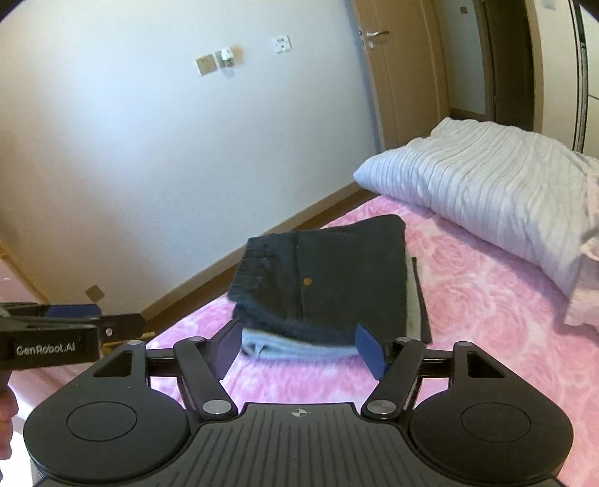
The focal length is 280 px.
When you look at this photo, can you tell me which of the two, pixel 273,378 or pixel 167,50, is positioned farther away from the camera that took it?
Pixel 167,50 sits farther back.

When you look at this photo, can you tell me which of the two, pixel 265,200 or pixel 191,39, is positioned farther away from the camera that took it?
Pixel 265,200 sits farther back.

When you look at this photo, can you tell me which of the two, pixel 159,366 or pixel 332,126, is positioned farther away from the camera that took it?
Pixel 332,126 sits farther back.

How far off is pixel 342,371 from whoever took this picture? No need to be exact.
0.44 m from the camera.

Tell me how far it is between pixel 159,366 and pixel 342,371. No need to be exact.
It comes to 0.40 m.

